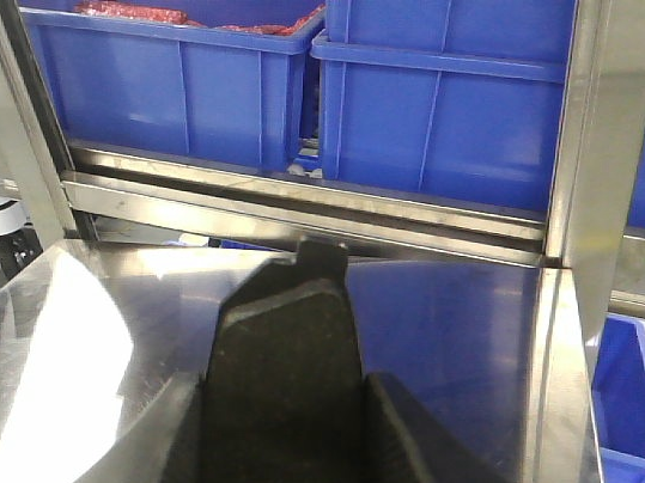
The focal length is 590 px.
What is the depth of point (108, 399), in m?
0.516
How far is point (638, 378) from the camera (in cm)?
92.9
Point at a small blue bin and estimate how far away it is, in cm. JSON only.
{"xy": [181, 90], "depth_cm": 72.5}
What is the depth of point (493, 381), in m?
0.478
